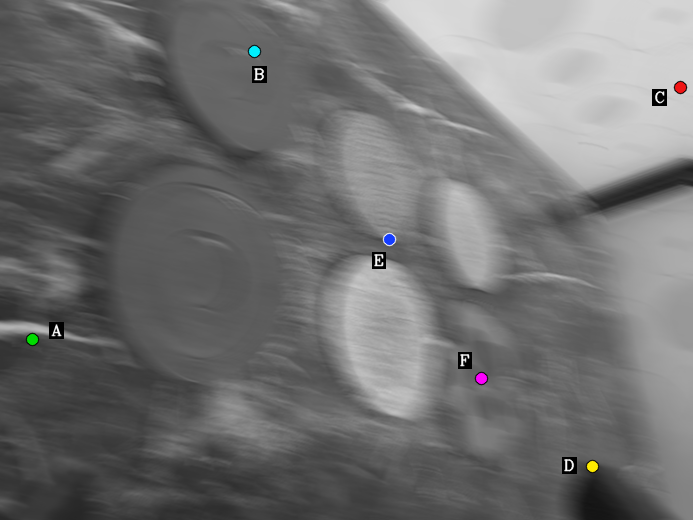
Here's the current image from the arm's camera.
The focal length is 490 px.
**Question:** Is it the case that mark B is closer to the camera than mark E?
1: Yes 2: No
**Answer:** 1

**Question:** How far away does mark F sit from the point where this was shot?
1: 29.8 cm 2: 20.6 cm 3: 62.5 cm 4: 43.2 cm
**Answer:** 4

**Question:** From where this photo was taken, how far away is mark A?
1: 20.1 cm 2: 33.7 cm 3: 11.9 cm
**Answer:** 1

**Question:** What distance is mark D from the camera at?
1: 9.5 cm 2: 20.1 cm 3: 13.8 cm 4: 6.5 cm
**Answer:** 1

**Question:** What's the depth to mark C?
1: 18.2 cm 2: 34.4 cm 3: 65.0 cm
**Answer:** 3

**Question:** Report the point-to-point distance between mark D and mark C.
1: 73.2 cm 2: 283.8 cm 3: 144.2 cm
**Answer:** 1

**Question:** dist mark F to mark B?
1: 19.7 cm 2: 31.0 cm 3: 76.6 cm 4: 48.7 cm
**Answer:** 2

